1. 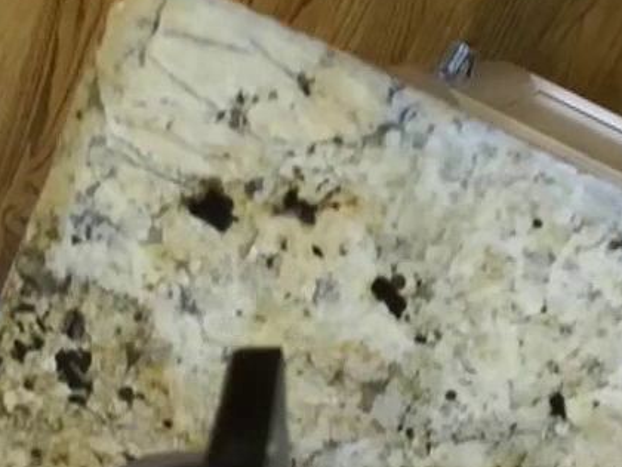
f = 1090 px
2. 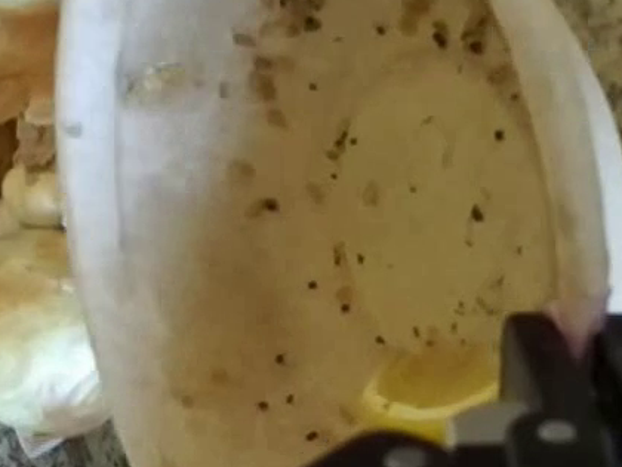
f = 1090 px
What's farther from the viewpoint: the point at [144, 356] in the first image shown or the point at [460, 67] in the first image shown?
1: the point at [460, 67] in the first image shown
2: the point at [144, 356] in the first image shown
1
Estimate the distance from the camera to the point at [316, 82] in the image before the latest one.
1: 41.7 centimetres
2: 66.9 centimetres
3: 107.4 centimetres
1
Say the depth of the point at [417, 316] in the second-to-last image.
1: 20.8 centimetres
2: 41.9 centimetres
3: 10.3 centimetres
2
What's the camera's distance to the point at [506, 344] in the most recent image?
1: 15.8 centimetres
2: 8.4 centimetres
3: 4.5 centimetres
1
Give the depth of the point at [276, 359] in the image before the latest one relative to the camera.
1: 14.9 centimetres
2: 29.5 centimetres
1
